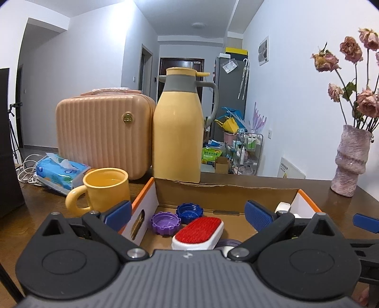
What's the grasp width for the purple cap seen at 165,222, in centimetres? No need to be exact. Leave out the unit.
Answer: 5
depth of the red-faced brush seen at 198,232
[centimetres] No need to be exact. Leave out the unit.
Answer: 23
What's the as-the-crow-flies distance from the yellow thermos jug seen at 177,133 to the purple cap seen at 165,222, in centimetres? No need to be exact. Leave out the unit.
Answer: 22
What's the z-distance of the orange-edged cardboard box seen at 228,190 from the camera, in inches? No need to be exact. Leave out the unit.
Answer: 14
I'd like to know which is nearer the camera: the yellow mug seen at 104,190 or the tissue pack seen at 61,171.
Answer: yellow mug
